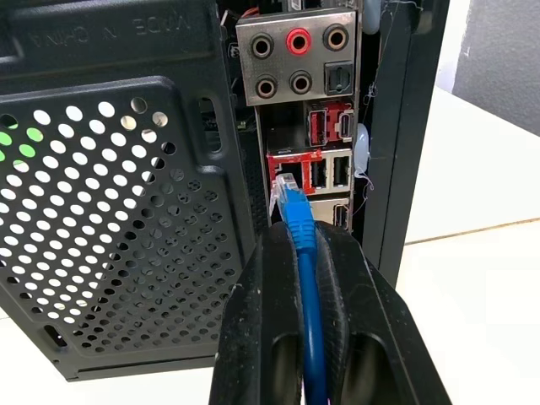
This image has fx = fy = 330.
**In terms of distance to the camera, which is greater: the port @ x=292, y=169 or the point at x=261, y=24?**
The port @ x=292, y=169.

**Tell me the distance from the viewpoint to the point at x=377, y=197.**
14.2 centimetres.

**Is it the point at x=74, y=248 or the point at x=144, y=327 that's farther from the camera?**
The point at x=144, y=327.

